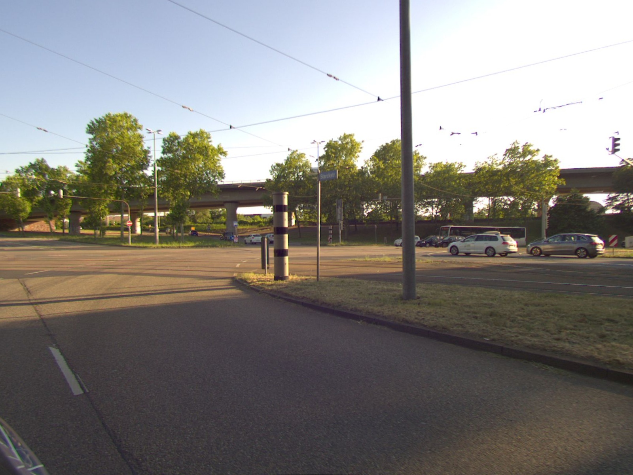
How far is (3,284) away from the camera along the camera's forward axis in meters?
11.7

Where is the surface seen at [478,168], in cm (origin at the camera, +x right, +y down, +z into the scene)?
(3067, -1279, 7465)

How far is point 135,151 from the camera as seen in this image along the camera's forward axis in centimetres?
5056

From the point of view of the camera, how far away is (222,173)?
5820cm

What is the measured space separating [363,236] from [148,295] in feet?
218

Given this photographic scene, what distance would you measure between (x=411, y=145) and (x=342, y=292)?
2989 mm

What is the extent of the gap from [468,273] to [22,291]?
12365 mm

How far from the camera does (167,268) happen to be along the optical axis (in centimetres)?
1666

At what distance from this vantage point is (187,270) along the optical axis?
1502 cm

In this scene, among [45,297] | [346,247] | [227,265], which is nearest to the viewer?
[45,297]

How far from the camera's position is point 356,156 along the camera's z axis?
214 ft

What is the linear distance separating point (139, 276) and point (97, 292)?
3.49 m

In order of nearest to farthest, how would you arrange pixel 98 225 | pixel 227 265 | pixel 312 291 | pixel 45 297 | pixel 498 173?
pixel 312 291
pixel 45 297
pixel 227 265
pixel 98 225
pixel 498 173

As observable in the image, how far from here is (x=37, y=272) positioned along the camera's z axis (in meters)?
15.6

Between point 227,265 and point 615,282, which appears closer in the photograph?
point 615,282

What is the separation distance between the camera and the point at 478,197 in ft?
247

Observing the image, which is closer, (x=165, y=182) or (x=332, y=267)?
(x=332, y=267)

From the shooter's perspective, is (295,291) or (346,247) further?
(346,247)

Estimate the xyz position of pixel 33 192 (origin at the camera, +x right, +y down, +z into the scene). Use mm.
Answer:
(-57088, -8879, 79769)

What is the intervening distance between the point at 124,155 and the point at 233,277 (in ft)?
149

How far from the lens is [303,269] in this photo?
14.4 metres

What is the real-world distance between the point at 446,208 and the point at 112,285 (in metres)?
59.0

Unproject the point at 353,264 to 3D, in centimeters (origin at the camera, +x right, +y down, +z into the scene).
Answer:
(154, 109, 1666)
